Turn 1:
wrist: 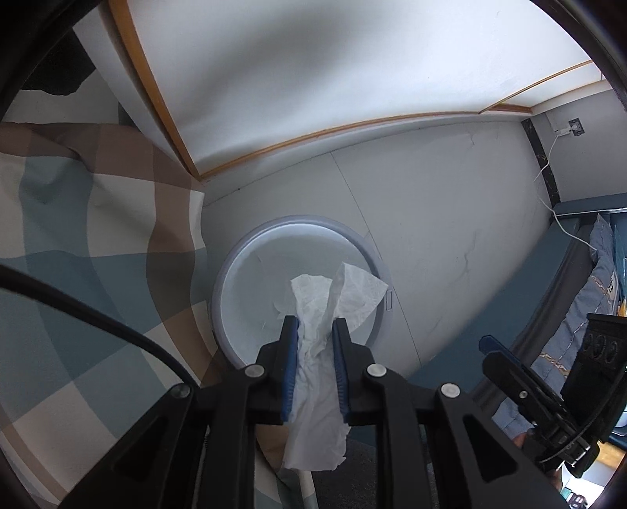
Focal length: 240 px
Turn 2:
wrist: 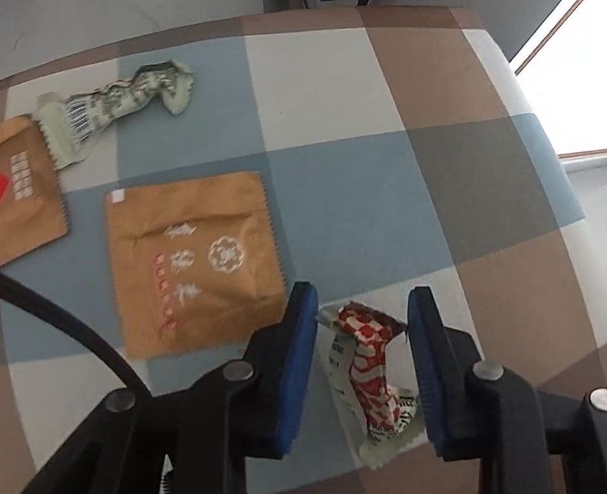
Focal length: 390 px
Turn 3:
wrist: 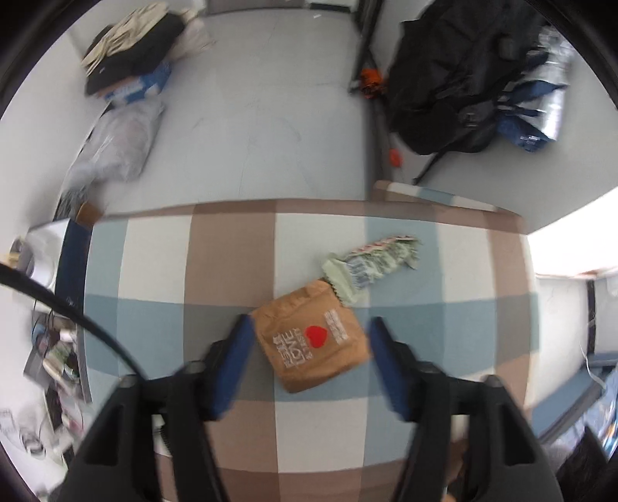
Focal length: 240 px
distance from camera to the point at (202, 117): 700 millimeters
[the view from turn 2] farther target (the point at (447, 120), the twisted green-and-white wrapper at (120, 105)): the point at (447, 120)
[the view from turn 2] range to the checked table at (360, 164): 159 millimeters
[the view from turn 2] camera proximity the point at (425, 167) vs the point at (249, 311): the point at (249, 311)
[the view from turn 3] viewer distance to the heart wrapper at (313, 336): 145 millimeters
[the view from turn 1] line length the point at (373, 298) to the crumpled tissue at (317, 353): 43 millimeters
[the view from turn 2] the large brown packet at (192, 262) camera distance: 140 millimeters
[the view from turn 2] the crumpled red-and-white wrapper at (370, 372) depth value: 124 millimeters
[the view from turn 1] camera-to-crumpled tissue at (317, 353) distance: 109 millimeters
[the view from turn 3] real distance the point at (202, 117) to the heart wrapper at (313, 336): 906 millimeters
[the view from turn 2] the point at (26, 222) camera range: 130 millimeters
